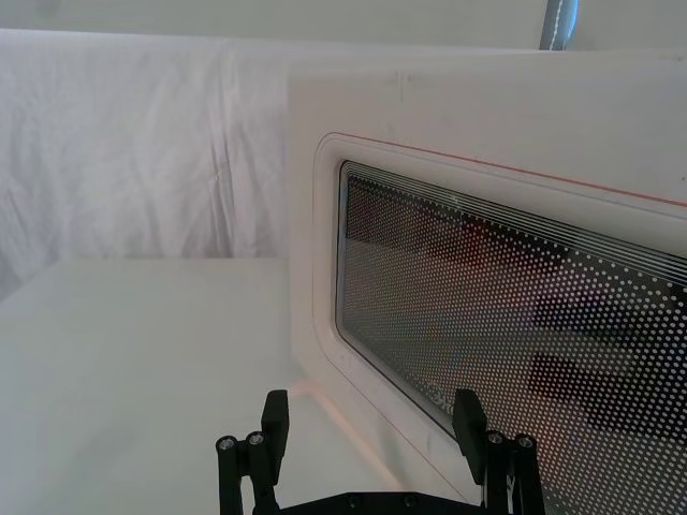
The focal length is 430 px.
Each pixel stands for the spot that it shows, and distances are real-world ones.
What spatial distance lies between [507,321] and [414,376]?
0.079 m

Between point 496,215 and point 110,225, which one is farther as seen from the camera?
point 110,225

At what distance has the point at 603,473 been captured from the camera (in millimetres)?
168

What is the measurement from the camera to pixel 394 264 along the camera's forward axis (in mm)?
249

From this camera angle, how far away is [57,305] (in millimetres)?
486

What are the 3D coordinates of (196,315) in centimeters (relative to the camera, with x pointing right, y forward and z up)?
(-16.7, 47.6, -6.5)

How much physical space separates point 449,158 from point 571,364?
0.102m

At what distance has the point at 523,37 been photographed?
843mm

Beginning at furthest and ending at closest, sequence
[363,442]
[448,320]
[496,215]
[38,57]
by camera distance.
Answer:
[38,57] → [363,442] → [448,320] → [496,215]

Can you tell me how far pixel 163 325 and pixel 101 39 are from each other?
419 mm

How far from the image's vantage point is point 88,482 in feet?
0.908

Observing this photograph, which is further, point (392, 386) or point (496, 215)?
point (392, 386)

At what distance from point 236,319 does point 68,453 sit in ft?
0.665

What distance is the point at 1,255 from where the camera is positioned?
662 millimetres

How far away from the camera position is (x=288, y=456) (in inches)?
11.78

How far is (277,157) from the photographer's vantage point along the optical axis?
65.4 centimetres

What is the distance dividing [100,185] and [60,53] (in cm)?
18.2

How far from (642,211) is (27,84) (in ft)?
2.409

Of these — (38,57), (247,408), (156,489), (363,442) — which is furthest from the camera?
(38,57)

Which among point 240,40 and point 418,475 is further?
point 240,40

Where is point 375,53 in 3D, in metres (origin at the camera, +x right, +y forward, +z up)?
(0.042, 0.612, 0.297)

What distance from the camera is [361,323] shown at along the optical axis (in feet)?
0.942

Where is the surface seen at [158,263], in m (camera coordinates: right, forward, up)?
(-0.269, 0.606, -0.007)
